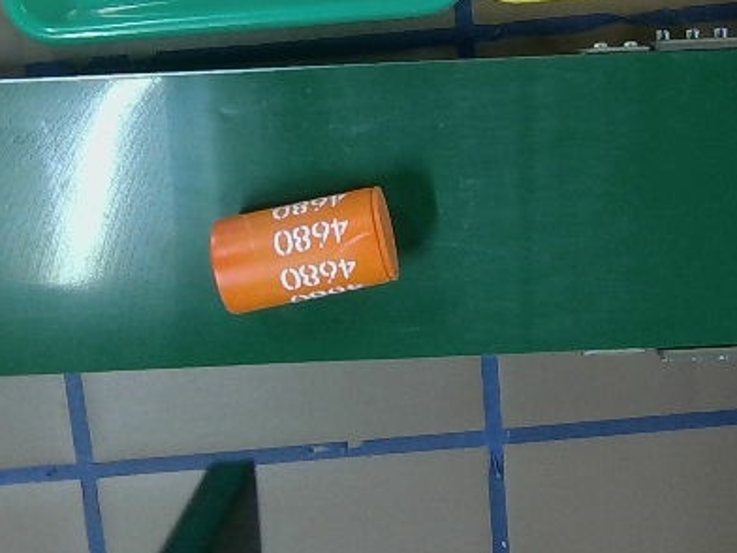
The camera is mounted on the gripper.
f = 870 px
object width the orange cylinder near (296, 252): 0.047 meters.
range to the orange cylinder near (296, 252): 0.411 meters.
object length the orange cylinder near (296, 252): 0.087 meters.
